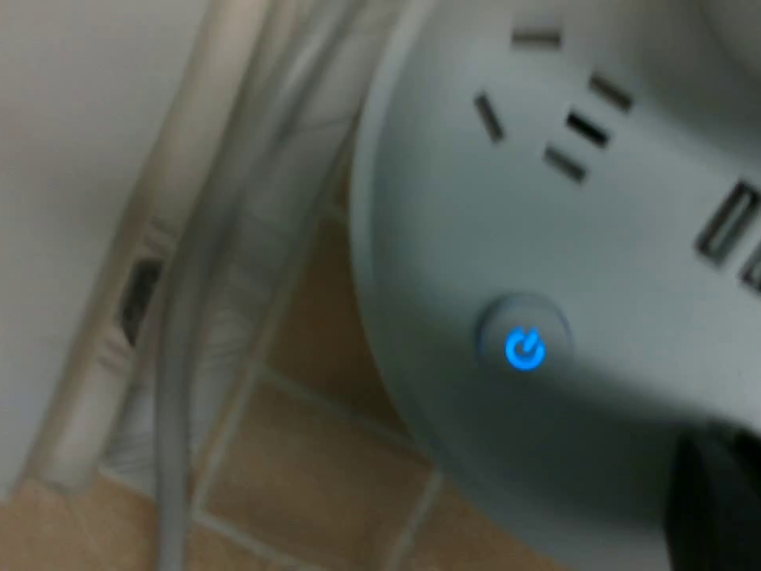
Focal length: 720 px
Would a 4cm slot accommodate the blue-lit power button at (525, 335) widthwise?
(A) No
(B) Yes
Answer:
(B) Yes
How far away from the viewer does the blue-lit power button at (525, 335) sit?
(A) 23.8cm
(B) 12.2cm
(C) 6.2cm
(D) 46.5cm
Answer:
(B) 12.2cm
